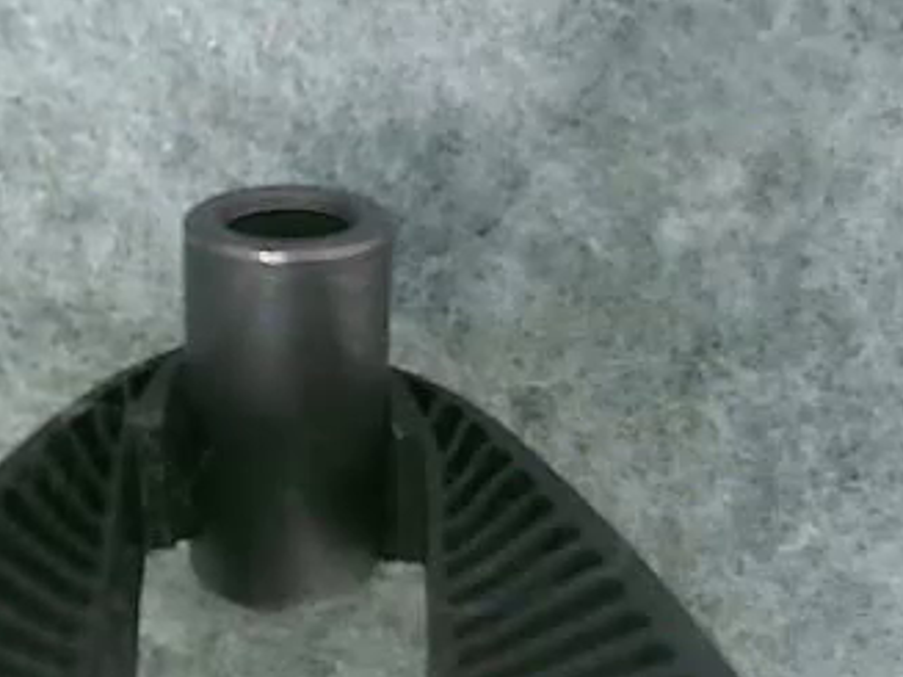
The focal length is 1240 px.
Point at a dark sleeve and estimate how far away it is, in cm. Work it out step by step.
Pixel: (285, 338)
Opposite edges: (289, 186), (289, 606)
Size in pixels = 606 - 186 = 420 px
Real size ≈ 3.9 cm
Depth = focal length × real size / size in pixels = 1240 × 3.9 / 420 = 11.5 cm
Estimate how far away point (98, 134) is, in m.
0.134
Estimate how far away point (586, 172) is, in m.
0.143
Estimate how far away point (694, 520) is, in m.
0.144
